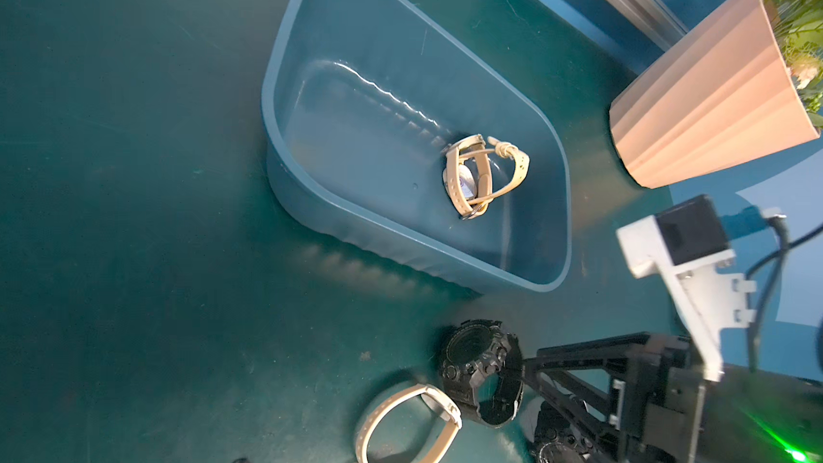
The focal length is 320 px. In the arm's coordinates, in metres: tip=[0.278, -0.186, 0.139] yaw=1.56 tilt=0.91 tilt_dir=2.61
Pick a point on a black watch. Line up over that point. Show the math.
Black watch: at (467, 365)
Spot straight below the gripper: (306, 414)
Offset right in the image ≈ 0.097 m
Offset up in the image ≈ 0.027 m
Image right, in the arm's axes = (cos(yaw), sin(yaw)) = (cos(1.56), sin(1.56)) = (0.011, 1.000)
Image up, in the arm's axes = (-sin(yaw), cos(yaw)) = (-1.000, 0.011)
Move = offset right · image right + offset up · image up = 0.097 · (0.011, 1.000) + 0.027 · (-1.000, 0.011) = (-0.026, 0.097) m
New position = tip + move = (0.278, -0.186) + (-0.026, 0.097) = (0.252, -0.089) m
Distance to move = √((-0.026)² + 0.097²) = 0.100 m
Lined up before moving (within 0.02 m)? 0.100 ≥ 0.02, so no
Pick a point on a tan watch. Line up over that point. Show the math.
Tan watch: at (408, 435)
Spot straight below the gripper: (306, 414)
Offset right in the image ≈ 0.071 m
Offset up in the image ≈ -0.017 m
Image right, in the arm's axes = (cos(yaw), sin(yaw)) = (cos(1.56), sin(1.56)) = (0.011, 1.000)
Image up, in the arm's axes = (-sin(yaw), cos(yaw)) = (-1.000, 0.011)
Move = offset right · image right + offset up · image up = 0.071 · (0.011, 1.000) + (-0.017) · (-1.000, 0.011) = (0.018, 0.071) m
New position = tip + move = (0.278, -0.186) + (0.018, 0.071) = (0.296, -0.115) m
Distance to move = √(0.018² + 0.071²) = 0.073 m
Lined up before moving (within 0.02 m)? 0.073 ≥ 0.02, so no
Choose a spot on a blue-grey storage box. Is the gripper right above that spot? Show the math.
Blue-grey storage box: at (271, 114)
Spot straight below the gripper: (306, 414)
Offset right in the image ≈ -0.047 m
Offset up in the image ≈ 0.132 m
Image right, in the arm's axes = (cos(yaw), sin(yaw)) = (cos(1.56), sin(1.56)) = (0.011, 1.000)
Image up, in the arm's axes = (-sin(yaw), cos(yaw)) = (-1.000, 0.011)
Move = offset right · image right + offset up · image up = -0.047 · (0.011, 1.000) + 0.132 · (-1.000, 0.011) = (-0.133, -0.046) m
New position = tip + move = (0.278, -0.186) + (-0.133, -0.046) = (0.145, -0.232) m
Distance to move = √((-0.133)² + (-0.046)²) = 0.141 m
Lined up (within 0.02 m)? 0.141 ≥ 0.02, so no
